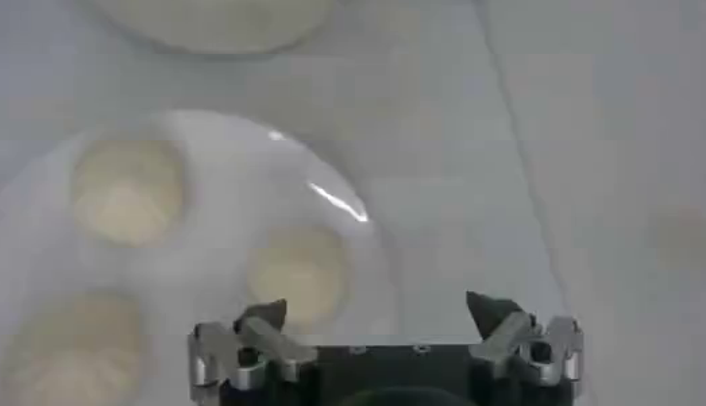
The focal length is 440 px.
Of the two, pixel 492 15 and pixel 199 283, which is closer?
pixel 199 283

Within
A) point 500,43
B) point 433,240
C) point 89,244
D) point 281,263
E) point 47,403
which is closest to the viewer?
point 47,403

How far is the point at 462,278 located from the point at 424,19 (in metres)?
0.337

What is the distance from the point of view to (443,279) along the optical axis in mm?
444

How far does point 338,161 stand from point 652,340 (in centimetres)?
34.0

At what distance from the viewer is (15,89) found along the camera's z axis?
36.1 centimetres

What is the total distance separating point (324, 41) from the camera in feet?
1.626

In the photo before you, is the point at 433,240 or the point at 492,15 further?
the point at 492,15

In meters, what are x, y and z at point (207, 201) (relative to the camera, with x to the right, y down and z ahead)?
(-0.125, -0.001, 0.378)

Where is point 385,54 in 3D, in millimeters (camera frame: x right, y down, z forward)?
(39, -176, 521)

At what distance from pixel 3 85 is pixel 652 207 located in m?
0.561

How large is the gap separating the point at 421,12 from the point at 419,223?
292 mm

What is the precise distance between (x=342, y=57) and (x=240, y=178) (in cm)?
19.9

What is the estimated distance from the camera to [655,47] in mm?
366

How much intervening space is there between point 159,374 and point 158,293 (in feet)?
0.196

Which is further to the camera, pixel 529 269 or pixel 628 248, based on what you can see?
pixel 529 269

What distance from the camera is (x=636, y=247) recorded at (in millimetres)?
401

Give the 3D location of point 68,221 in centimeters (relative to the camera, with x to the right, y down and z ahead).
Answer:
(-21.3, 1.4, 32.9)

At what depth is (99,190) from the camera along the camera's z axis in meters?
0.342

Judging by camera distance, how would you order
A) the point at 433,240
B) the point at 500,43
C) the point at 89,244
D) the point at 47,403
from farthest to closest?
the point at 500,43
the point at 433,240
the point at 89,244
the point at 47,403

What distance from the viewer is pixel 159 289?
34.4 cm

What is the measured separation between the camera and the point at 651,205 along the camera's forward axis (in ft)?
1.261

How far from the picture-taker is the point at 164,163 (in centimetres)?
36.6
